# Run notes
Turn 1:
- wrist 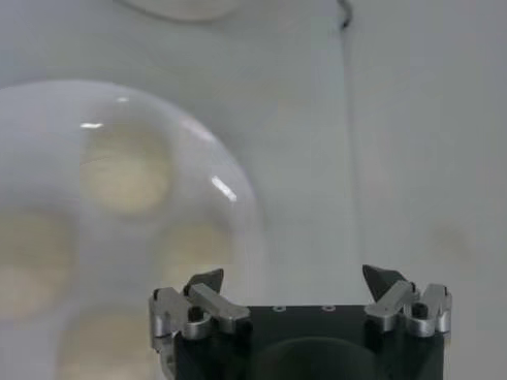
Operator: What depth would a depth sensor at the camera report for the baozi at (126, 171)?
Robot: Somewhere near 335 millimetres.
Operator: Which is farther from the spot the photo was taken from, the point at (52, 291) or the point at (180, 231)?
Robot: The point at (180, 231) is further away.
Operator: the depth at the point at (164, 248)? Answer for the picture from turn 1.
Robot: Roughly 345 millimetres from the viewpoint.
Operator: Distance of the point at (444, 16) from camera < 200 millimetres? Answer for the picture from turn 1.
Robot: no
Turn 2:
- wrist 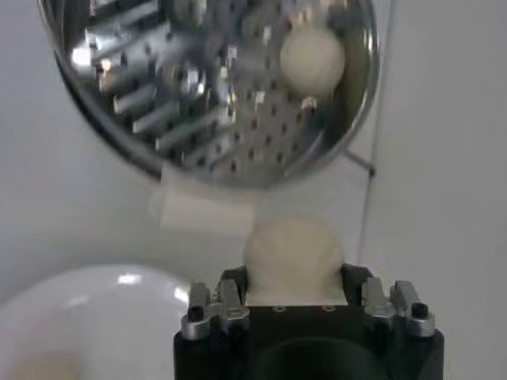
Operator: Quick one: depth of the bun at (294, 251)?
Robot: Roughly 216 millimetres.
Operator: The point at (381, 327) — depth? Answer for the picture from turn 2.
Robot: 142 millimetres or so.
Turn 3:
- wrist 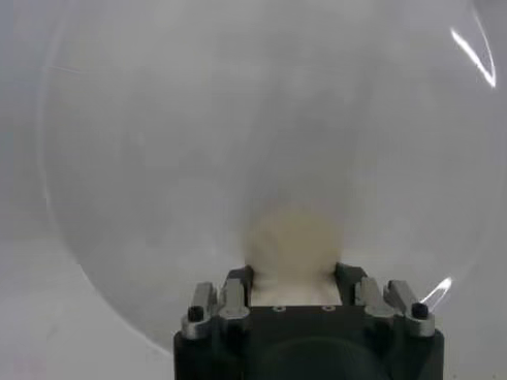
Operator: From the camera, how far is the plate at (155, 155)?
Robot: Looks like 227 millimetres.
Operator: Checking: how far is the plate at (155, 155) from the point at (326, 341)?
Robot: Looks like 155 millimetres.
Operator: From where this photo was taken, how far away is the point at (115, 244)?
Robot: Approximately 224 millimetres.
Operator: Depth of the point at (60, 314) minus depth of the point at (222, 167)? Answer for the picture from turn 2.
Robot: Close to 54 millimetres.
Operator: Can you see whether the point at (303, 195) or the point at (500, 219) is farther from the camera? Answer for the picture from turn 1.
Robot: I'd go with the point at (303, 195).
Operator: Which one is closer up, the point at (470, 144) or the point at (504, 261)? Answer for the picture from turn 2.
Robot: That would be the point at (504, 261).
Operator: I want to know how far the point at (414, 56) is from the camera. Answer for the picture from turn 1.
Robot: Close to 453 millimetres.
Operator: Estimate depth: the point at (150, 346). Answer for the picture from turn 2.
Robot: Estimated at 440 millimetres.
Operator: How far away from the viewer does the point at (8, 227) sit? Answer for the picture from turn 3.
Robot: Somewhere near 226 millimetres.
